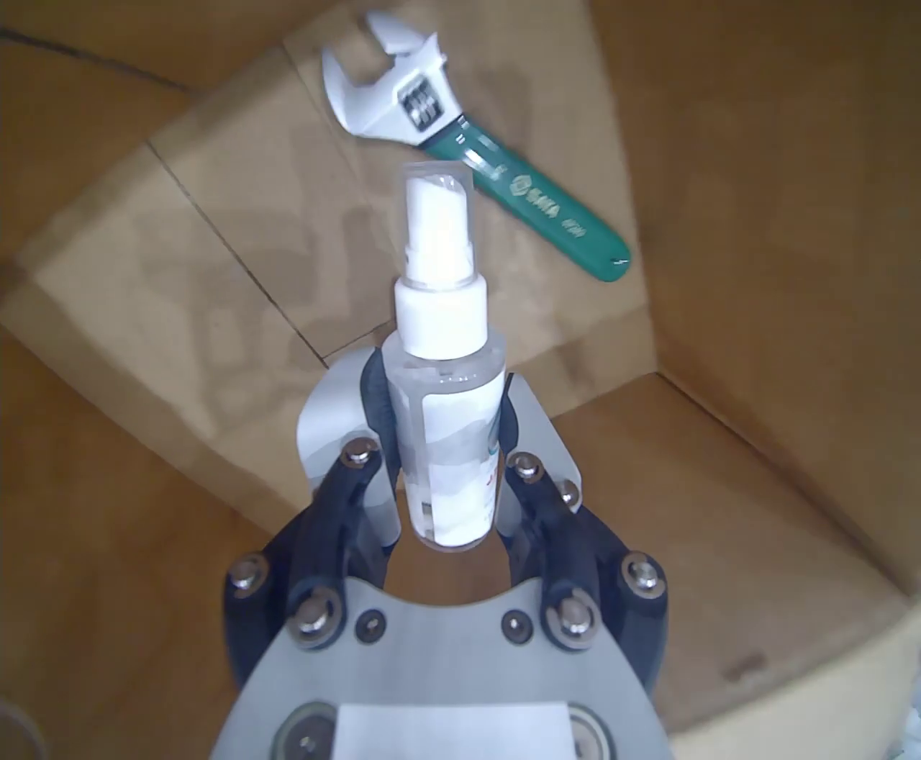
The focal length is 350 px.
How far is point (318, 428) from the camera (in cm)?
10.1
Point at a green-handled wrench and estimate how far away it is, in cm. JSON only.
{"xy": [414, 106], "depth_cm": 12.4}
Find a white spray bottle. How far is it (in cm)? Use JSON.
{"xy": [442, 357], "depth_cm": 10.2}
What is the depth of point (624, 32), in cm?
11.2
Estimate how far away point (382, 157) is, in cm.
13.5
